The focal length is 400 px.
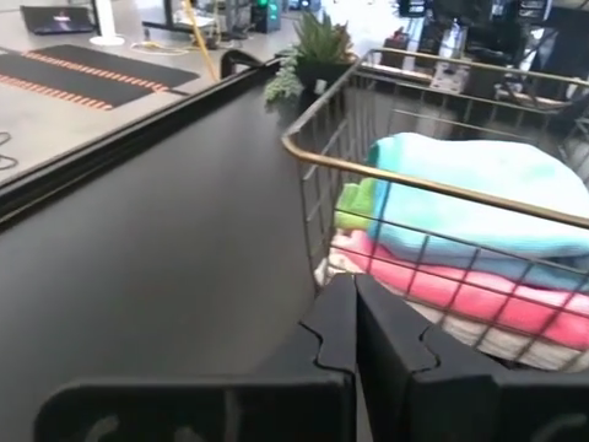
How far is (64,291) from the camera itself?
28.0cm

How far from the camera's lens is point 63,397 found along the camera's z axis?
36 millimetres

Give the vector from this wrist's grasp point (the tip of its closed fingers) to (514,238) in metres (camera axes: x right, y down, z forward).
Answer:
(0.110, -0.010, 0.112)

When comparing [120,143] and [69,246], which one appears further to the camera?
[120,143]

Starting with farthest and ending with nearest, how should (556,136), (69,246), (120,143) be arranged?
(556,136) > (120,143) > (69,246)

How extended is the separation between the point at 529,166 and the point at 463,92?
43.9 cm

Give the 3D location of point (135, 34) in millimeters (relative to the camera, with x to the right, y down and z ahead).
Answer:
(-1783, -2096, 4573)

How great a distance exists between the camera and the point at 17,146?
232.5 cm

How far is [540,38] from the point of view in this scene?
1.026m

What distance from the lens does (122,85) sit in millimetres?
3248

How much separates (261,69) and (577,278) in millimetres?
615

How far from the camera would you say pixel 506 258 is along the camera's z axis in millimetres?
222

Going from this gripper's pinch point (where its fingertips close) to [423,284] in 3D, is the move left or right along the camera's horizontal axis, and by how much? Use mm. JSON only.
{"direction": "right", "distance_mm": 62}

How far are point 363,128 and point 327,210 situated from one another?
20.6 cm

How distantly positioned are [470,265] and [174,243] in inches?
8.81

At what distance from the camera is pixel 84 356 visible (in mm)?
239

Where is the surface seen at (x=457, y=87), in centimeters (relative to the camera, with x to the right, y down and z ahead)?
(28.5, -23.3, 67.9)

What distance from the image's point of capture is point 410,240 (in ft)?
0.765

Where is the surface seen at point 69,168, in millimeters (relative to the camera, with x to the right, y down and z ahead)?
(-217, -50, 395)

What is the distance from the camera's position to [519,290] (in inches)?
8.63

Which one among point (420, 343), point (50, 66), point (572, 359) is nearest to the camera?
point (420, 343)

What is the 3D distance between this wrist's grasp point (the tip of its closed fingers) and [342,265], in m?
0.148

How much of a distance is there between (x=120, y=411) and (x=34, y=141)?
2816mm

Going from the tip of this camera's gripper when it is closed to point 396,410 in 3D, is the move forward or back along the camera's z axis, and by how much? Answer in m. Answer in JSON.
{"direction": "back", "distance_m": 0.043}

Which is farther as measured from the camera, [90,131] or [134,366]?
[90,131]

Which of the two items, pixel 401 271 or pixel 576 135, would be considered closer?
pixel 401 271

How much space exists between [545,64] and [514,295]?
1118mm
